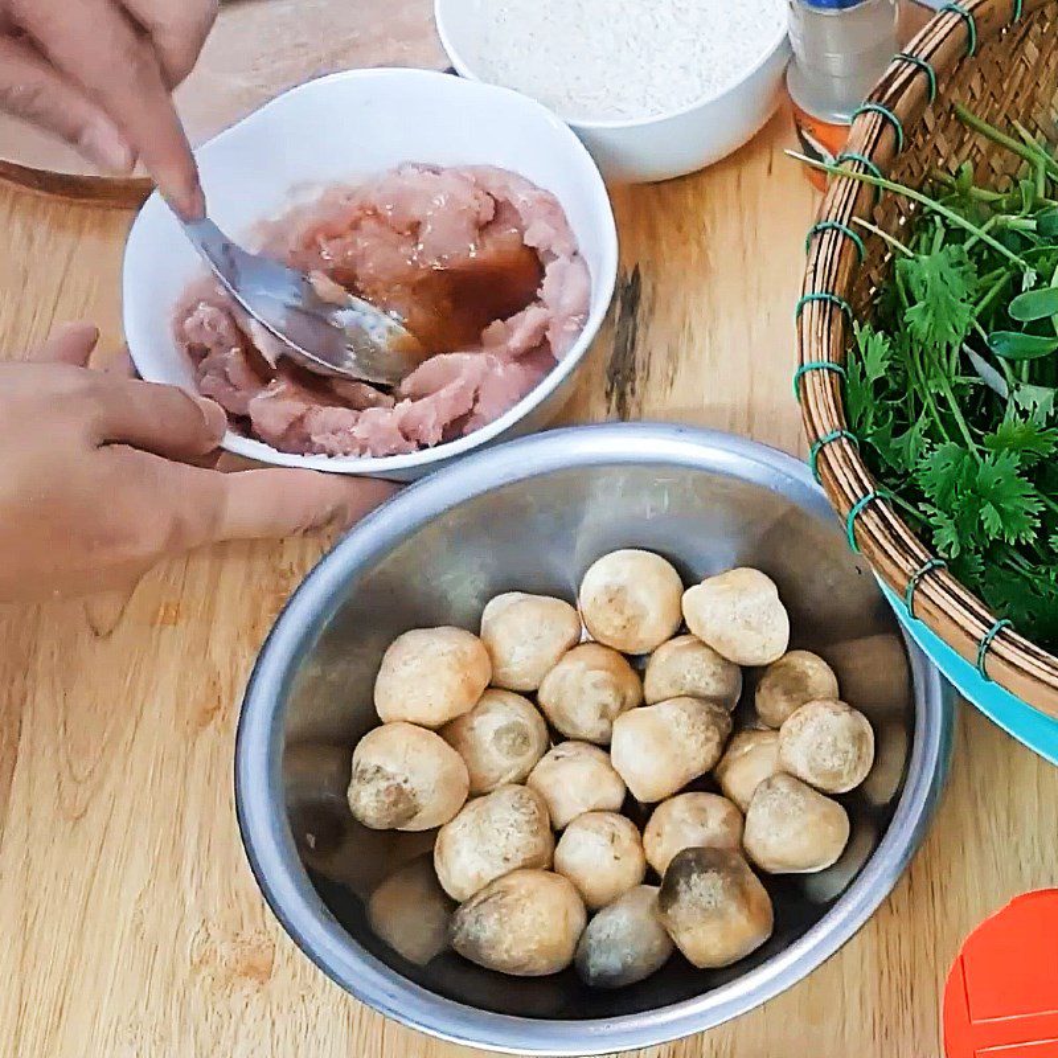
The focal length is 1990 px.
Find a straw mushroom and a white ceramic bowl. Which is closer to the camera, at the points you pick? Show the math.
Straw mushroom: at (521, 925), depth ~ 48.4 cm
White ceramic bowl: at (357, 152), depth ~ 61.7 cm
Comparison: 48.4 < 61.7
Closer: straw mushroom
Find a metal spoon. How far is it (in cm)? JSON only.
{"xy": [308, 314], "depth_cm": 58.1}
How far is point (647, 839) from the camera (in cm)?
50.5
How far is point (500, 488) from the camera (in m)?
0.537
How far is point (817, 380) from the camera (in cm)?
45.0
